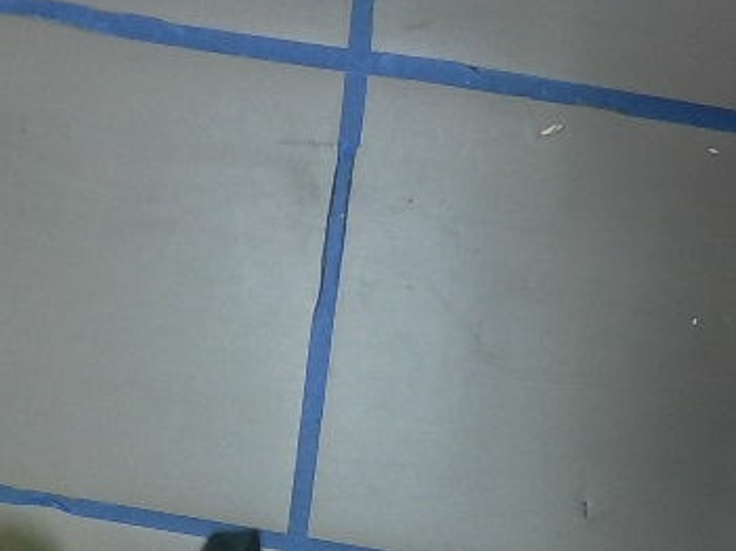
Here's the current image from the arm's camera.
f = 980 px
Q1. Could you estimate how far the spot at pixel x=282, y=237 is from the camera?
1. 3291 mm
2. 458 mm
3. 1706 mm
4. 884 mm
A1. 2

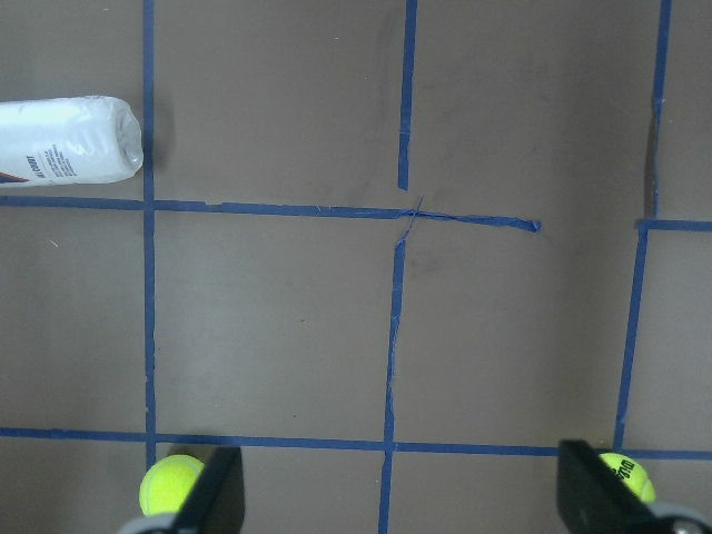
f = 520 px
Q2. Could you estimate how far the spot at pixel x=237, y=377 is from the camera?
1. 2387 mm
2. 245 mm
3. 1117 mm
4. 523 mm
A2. 4

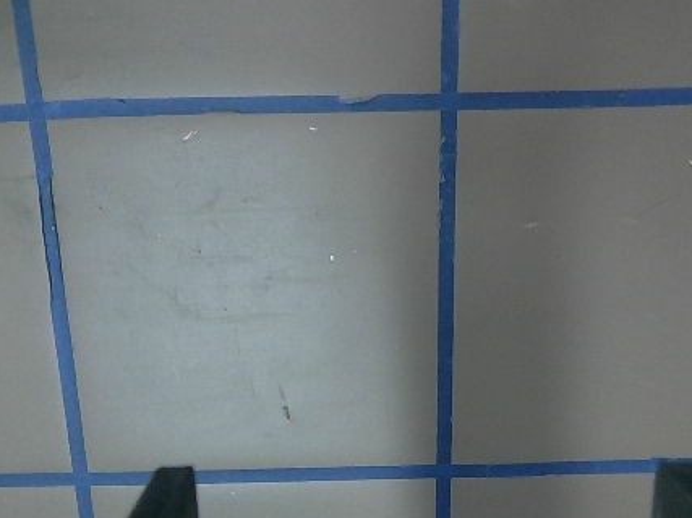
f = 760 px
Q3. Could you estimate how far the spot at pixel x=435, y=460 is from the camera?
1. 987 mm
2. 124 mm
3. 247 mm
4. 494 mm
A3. 4

